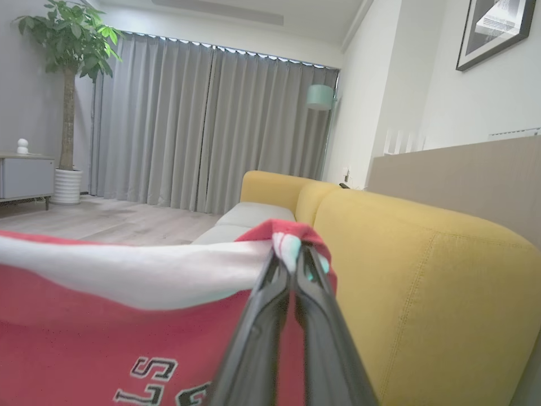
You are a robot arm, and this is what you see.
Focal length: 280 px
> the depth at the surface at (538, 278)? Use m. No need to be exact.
0.46
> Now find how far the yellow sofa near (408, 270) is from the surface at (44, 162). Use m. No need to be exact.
3.05
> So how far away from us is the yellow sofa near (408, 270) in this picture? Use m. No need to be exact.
0.50
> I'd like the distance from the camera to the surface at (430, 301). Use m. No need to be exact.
0.46
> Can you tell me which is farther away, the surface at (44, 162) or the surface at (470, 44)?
surface at (44, 162)
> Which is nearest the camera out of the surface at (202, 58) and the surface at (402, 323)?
surface at (402, 323)
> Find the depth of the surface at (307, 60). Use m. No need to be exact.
3.46
